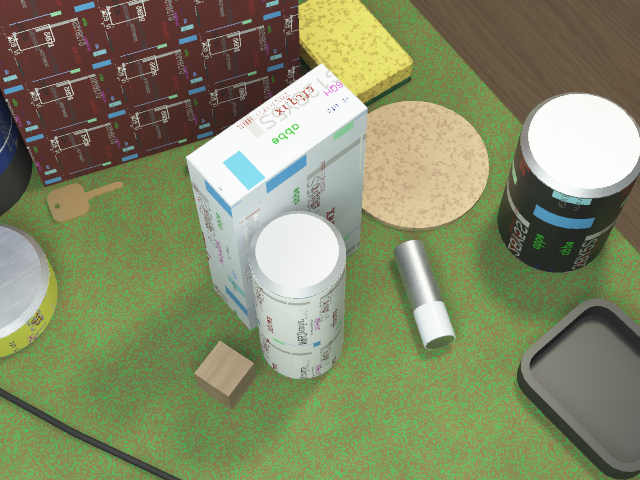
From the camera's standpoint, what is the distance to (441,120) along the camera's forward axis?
2.613 feet

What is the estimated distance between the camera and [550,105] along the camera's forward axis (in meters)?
0.68

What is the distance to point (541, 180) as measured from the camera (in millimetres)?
656

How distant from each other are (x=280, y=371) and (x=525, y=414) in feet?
0.51

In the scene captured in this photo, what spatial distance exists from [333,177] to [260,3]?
0.13 meters

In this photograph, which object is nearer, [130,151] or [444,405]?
[444,405]

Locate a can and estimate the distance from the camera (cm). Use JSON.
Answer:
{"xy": [299, 292], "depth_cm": 59.6}

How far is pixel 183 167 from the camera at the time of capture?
0.79 meters

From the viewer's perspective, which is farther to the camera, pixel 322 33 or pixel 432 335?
pixel 322 33

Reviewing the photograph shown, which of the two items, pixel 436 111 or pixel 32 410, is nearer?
pixel 32 410

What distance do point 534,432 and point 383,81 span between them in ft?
0.87

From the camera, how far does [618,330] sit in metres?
0.72

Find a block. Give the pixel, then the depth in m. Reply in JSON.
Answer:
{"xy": [225, 375], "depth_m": 0.687}

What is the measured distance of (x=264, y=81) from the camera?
0.76m

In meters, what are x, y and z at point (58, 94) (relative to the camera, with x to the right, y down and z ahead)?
(-0.162, -0.090, 0.695)

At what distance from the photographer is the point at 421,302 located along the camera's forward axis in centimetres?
71.5

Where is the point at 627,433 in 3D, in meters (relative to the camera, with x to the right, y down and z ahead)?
(0.190, 0.120, 0.693)

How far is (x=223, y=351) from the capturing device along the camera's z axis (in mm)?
694

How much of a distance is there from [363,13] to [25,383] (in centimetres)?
35.1
